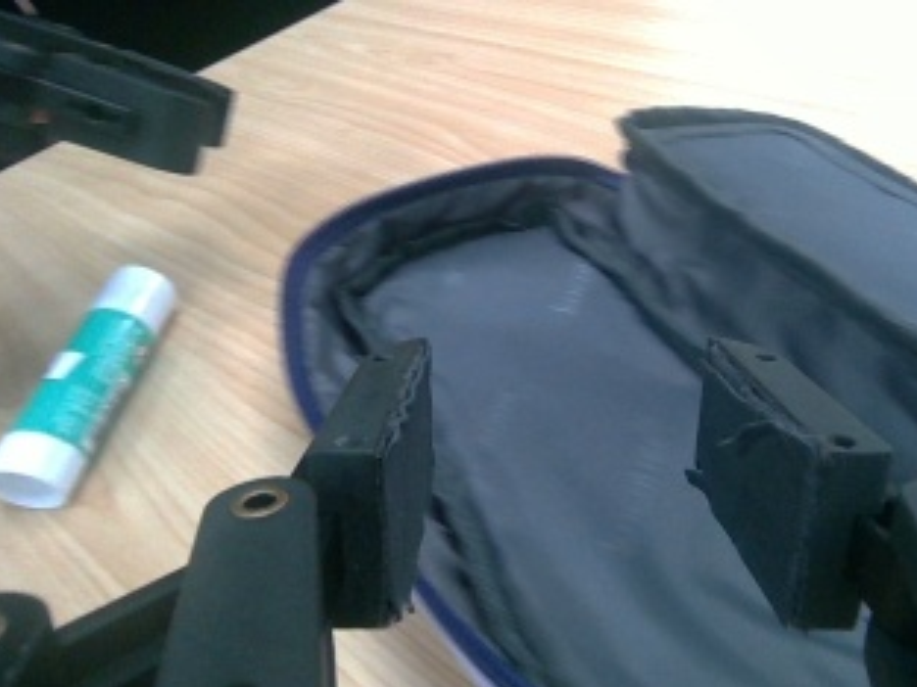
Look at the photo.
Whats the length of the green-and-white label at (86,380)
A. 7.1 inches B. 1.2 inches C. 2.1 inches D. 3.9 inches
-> D. 3.9 inches
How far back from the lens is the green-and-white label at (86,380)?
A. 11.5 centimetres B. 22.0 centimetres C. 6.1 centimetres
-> B. 22.0 centimetres
